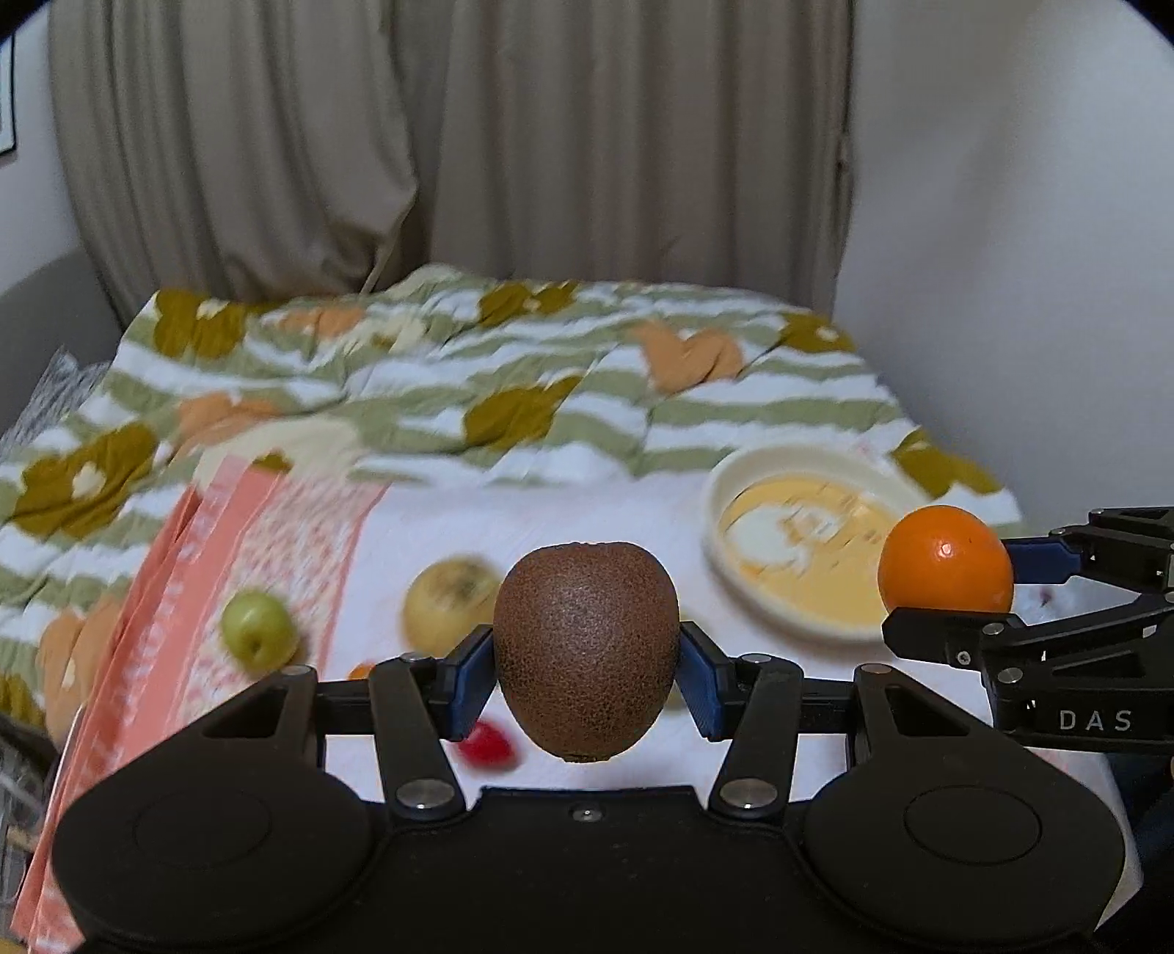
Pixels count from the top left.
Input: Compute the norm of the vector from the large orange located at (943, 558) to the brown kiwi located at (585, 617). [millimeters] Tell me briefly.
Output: Just about 125 mm.
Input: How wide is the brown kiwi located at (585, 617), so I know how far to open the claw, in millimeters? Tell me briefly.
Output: 46 mm
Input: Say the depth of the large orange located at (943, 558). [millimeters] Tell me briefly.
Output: It's 158 mm away.
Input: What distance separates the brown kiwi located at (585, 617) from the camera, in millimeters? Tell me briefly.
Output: Approximately 129 mm.
